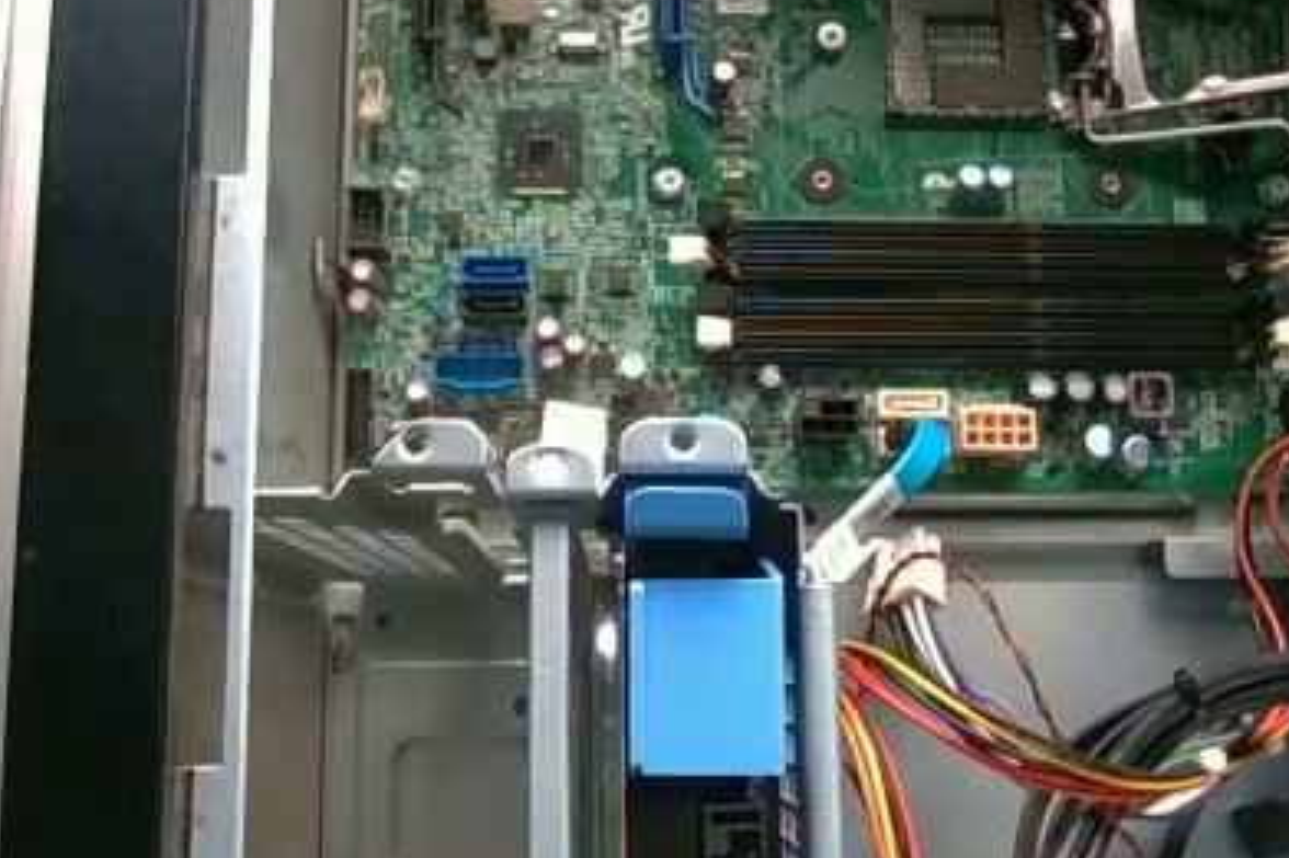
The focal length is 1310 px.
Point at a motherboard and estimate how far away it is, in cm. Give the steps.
Position in the image: (757, 64)
Endpoints: (356, 90), (1238, 90)
Size in pixels = 1238 - 356 = 882 px
Physical size ≈ 22.5 cm
Depth = focal length · physical size / size in pixels = 1310 · 22.5 / 882 = 33.4 cm
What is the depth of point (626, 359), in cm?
32.6
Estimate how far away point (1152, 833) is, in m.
0.329
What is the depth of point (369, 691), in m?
0.328
